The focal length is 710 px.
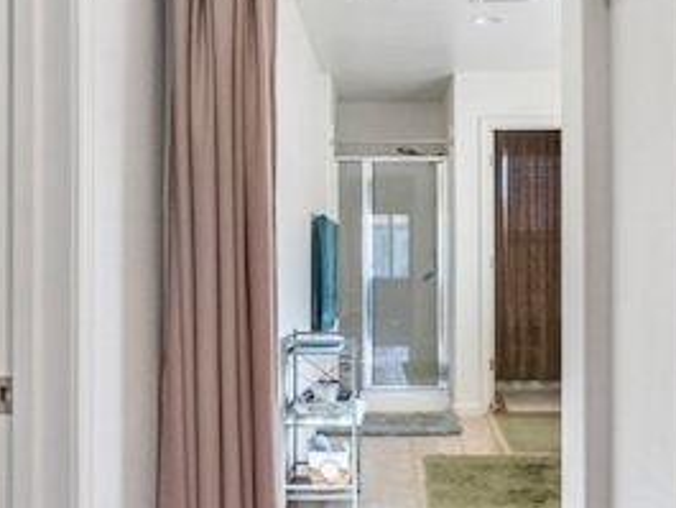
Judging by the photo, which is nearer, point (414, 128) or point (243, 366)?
point (243, 366)

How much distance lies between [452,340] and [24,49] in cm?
445

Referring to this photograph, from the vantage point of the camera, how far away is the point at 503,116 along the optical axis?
509cm

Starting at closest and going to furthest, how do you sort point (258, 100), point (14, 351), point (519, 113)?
point (14, 351)
point (258, 100)
point (519, 113)

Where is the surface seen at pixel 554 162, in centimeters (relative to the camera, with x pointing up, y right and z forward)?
(67, 161, 519)

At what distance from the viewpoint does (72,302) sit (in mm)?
1074

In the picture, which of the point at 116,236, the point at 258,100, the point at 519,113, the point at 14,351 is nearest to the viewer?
the point at 14,351

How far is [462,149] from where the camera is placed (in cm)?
512

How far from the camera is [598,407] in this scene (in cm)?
144

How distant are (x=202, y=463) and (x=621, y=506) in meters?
0.83

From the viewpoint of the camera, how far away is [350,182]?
18.9ft

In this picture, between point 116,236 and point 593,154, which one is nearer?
point 116,236

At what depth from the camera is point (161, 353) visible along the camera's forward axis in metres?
1.48

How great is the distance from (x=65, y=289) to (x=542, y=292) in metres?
4.51

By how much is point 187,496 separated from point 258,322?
0.36 meters

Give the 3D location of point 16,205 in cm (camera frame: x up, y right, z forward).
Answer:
(7, -45, 105)

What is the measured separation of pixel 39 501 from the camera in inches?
41.1

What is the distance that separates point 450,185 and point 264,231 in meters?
4.08

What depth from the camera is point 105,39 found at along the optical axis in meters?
1.19

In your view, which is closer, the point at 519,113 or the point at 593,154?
the point at 593,154

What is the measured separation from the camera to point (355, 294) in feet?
18.6

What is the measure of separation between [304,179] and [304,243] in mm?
372

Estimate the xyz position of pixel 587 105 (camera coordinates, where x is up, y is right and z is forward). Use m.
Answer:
(0.31, 0.53, 1.48)
